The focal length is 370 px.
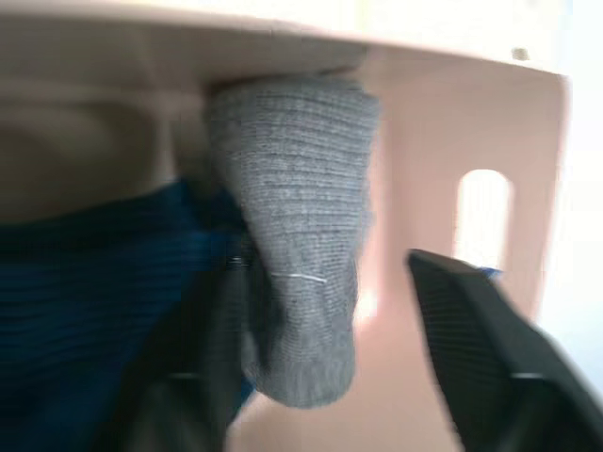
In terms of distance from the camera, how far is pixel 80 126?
10.3cm

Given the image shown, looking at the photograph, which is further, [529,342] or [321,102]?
[321,102]

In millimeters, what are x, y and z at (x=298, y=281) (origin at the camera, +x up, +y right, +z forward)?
(-14, -1, 94)

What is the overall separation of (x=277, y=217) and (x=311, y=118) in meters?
0.026

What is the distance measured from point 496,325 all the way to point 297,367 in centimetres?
5.5

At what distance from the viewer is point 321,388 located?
0.343 feet

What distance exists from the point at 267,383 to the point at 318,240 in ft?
0.149

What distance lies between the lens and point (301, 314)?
9.6 centimetres

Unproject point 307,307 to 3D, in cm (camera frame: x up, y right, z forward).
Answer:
(-2.2, 0.2, 9.6)

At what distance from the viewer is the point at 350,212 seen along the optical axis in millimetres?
99

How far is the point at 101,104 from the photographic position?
10.5cm

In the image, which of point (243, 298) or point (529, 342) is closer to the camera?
point (529, 342)

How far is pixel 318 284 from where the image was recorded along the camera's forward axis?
0.318 feet

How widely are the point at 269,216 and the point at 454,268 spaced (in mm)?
44

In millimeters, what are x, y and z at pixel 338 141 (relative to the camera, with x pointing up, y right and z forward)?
(22, 10, 98)

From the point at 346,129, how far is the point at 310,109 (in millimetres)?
13

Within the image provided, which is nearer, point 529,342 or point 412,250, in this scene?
point 529,342

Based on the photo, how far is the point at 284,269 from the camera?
0.303 ft

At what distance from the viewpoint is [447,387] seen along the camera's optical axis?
0.079m

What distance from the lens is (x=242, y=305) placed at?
9.2cm
